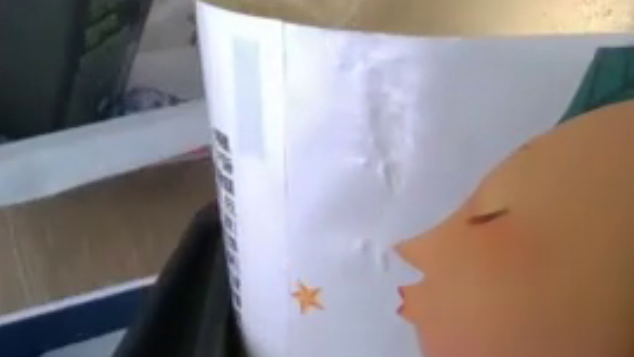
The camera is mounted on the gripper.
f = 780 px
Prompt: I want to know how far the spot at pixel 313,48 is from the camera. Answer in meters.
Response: 0.074 m

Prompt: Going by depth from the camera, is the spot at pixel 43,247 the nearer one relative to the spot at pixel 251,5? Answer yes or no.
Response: no

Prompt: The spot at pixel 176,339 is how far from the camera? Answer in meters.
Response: 0.093 m

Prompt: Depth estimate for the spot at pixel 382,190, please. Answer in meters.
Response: 0.077 m

